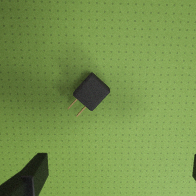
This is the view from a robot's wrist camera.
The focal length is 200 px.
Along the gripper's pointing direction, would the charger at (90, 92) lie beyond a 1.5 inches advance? yes
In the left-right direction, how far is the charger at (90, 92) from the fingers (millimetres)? 25 to the left
